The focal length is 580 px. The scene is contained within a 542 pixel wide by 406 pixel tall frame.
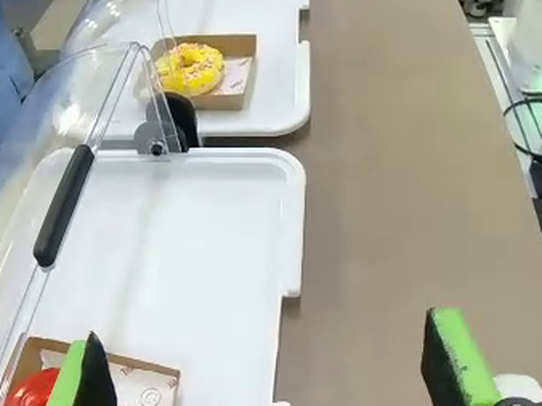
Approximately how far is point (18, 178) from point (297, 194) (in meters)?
0.28

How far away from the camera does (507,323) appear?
0.49 metres

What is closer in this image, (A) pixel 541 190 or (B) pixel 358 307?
(B) pixel 358 307

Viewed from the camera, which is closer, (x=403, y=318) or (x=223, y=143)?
(x=403, y=318)

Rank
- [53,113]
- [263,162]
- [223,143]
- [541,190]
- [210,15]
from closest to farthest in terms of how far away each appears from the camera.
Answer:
[53,113], [263,162], [223,143], [541,190], [210,15]

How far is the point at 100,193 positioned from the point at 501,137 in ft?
1.51

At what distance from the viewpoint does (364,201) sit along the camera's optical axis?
1.943 ft

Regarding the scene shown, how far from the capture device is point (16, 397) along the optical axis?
0.42 m

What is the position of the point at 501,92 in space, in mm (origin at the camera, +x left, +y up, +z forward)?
(-396, 182, 929)

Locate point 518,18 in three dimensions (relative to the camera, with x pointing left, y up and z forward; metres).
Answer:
(-0.448, 0.319, 0.938)

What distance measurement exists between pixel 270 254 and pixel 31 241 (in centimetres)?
26.5

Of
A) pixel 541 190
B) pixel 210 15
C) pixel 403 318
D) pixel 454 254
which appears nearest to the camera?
pixel 403 318

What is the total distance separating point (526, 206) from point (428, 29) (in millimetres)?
341

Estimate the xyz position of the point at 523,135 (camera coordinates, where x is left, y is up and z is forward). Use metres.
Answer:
(-0.400, 0.100, 0.855)

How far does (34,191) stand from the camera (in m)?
0.36

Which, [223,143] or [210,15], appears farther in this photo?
[210,15]

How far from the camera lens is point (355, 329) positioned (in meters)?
0.50

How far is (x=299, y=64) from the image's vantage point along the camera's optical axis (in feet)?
2.35

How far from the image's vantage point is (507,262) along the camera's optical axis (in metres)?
0.53

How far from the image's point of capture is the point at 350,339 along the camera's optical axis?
490 millimetres

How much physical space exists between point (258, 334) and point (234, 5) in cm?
55.9

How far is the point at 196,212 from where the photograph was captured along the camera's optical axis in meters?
0.59

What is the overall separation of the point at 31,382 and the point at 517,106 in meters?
0.82
